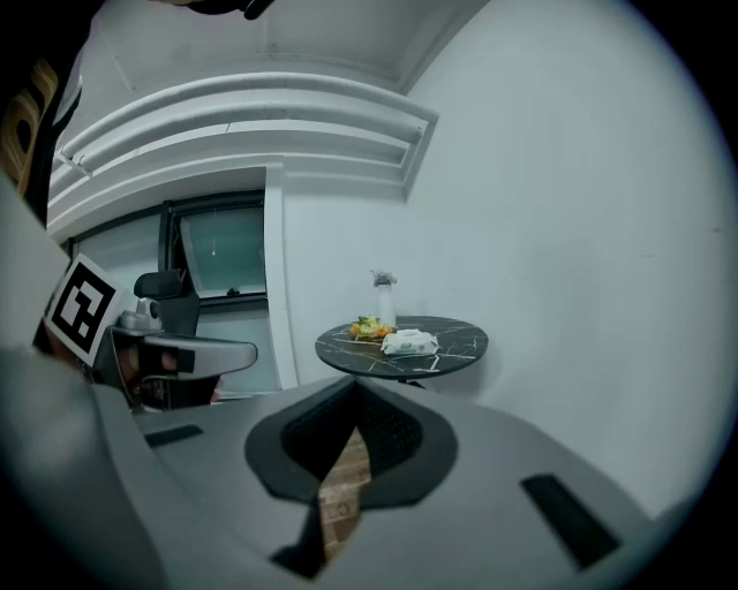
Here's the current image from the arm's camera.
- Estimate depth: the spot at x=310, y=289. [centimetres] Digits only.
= 109.4
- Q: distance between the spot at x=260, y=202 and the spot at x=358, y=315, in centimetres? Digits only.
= 119.5
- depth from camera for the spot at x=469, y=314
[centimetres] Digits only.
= 87.2
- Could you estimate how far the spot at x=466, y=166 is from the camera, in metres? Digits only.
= 0.725
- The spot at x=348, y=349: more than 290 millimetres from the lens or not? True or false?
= True.
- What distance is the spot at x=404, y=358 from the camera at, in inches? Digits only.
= 21.7
